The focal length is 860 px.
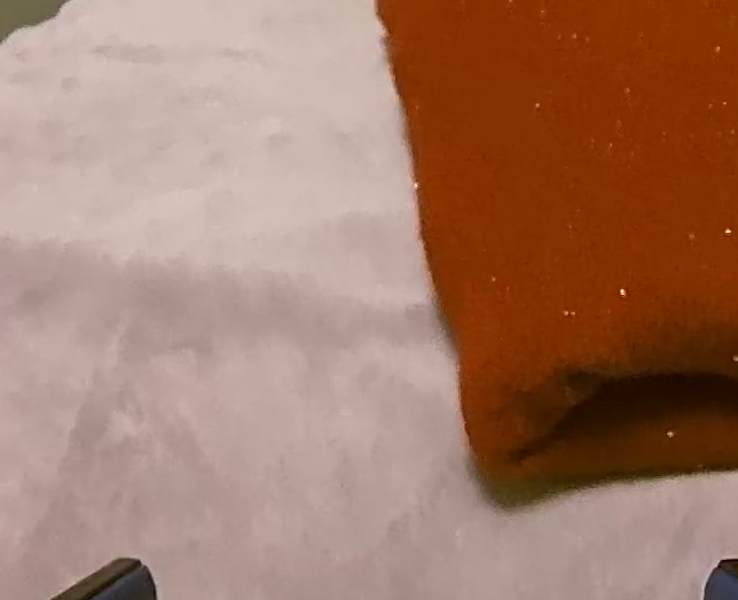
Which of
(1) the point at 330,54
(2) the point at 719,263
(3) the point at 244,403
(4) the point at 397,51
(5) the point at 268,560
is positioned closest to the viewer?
(2) the point at 719,263

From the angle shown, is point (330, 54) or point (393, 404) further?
point (330, 54)

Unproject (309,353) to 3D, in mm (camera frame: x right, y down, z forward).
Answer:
(-20, 18, 295)

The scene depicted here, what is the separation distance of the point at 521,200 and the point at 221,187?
16.0 centimetres

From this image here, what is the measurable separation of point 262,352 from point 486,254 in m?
0.096

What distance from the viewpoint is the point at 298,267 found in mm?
317

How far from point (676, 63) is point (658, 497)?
14.1 centimetres

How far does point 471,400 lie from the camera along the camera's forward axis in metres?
0.224

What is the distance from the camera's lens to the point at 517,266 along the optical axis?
226 millimetres

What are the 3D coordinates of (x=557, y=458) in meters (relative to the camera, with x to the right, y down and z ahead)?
(0.052, 0.044, 0.234)

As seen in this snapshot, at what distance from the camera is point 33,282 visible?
1.064 ft

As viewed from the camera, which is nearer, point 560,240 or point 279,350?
point 560,240

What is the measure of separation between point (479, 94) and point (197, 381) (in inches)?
5.29

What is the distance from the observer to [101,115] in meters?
0.407

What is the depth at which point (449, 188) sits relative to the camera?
0.261m

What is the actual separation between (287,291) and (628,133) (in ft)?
0.435

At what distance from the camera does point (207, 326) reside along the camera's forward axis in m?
0.306

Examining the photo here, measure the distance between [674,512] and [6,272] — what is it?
264 mm

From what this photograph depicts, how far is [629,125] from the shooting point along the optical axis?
0.809 ft

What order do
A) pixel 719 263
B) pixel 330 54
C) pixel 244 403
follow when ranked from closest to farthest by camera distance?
pixel 719 263
pixel 244 403
pixel 330 54

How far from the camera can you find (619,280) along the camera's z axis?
0.691 ft

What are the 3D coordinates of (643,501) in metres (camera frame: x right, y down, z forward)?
(0.083, 0.061, 0.247)

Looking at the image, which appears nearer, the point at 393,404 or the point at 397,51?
the point at 393,404
